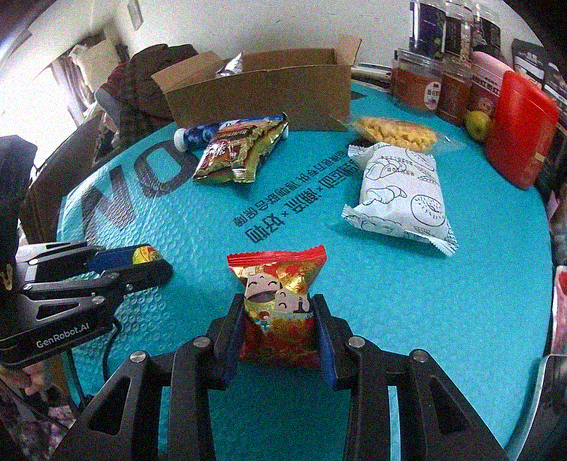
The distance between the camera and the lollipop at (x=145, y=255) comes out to 135 millimeters.
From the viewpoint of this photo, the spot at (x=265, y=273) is 101 millimeters away.
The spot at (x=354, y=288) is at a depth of 127 millimeters.
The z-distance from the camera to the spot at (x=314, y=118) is 222 millimeters.
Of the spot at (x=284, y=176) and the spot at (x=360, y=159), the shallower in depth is the spot at (x=360, y=159).
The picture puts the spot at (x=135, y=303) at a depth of 139 millimeters.
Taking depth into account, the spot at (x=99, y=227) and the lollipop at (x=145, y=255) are 144 millimeters apart.
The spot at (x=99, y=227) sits 200 millimeters from the camera.
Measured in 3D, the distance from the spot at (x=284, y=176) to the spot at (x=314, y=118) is 95 millimeters.
